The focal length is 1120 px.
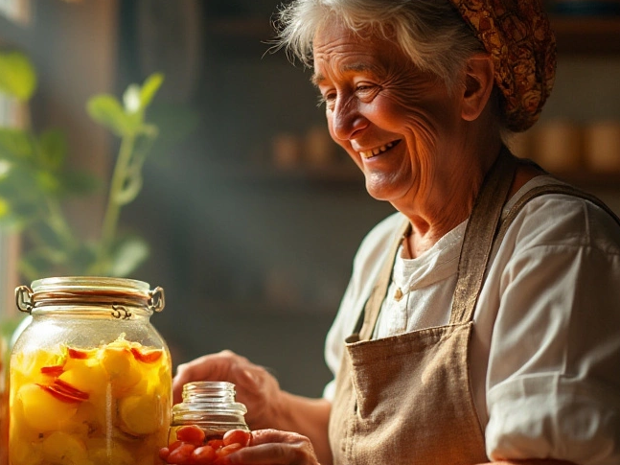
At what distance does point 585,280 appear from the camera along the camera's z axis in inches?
46.3

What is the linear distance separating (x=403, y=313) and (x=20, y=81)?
129 cm

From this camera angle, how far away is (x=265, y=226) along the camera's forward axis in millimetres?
3653

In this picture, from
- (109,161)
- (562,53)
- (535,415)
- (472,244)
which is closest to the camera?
(535,415)

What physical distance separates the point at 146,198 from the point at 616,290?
7.06 feet

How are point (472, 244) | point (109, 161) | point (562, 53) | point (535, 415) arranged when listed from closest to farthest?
point (535, 415) < point (472, 244) < point (109, 161) < point (562, 53)

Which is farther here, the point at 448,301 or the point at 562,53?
the point at 562,53

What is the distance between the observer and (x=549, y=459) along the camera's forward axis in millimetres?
1120

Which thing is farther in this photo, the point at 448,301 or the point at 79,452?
the point at 448,301

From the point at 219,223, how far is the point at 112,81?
35.5 inches

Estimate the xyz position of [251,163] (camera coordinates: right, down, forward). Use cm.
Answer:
(-18, -22, 351)

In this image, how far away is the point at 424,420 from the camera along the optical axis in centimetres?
128

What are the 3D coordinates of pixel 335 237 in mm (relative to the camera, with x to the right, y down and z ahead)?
(82, 16, 3642)

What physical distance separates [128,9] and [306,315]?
1.16m

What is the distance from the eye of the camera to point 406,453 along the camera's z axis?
1285 mm

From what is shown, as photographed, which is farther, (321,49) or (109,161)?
(109,161)

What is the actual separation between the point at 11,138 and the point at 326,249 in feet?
4.87

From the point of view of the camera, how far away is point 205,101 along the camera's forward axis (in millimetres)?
3617

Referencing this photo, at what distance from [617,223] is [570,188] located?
64 mm

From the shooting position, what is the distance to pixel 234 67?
3715 mm

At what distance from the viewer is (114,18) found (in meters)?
2.87

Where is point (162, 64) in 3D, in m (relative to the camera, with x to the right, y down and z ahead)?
(-0.41, -0.47, 3.11)

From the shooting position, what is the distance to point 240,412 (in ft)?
4.24
